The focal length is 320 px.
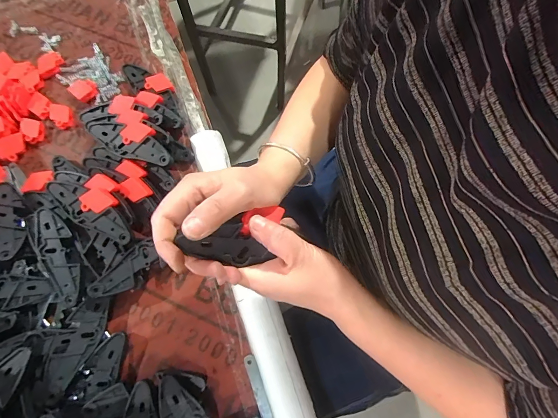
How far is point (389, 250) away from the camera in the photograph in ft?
0.779

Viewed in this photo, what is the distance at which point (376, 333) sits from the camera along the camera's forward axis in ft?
0.859

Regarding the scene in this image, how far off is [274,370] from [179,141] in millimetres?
326

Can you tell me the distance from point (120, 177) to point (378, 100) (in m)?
0.331

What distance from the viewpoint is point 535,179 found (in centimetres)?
15.5

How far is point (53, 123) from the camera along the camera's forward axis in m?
0.480

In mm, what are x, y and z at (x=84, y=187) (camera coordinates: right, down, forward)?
(-241, -26, 393)

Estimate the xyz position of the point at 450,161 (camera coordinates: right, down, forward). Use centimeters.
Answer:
(11.6, -3.2, 21.5)

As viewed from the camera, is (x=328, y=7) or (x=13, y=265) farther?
(x=328, y=7)

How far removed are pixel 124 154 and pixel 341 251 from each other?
319mm

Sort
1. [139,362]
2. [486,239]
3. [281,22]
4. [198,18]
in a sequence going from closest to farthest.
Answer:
[486,239] → [139,362] → [281,22] → [198,18]

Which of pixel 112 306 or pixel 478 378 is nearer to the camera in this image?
pixel 478 378

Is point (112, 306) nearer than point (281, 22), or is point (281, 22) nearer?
point (112, 306)

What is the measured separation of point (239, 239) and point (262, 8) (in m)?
1.557

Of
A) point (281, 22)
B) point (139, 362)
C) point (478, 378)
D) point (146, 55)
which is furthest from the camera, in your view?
point (281, 22)

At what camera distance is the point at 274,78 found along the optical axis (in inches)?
50.49

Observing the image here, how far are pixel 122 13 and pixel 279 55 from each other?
590 millimetres

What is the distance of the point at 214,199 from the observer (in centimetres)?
23.0

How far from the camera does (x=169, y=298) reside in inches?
15.28

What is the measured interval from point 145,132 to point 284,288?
29.0cm

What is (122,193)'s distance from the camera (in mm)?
404

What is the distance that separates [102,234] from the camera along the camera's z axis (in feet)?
1.268

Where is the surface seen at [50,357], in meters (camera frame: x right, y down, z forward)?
(-0.249, 0.163, 0.342)
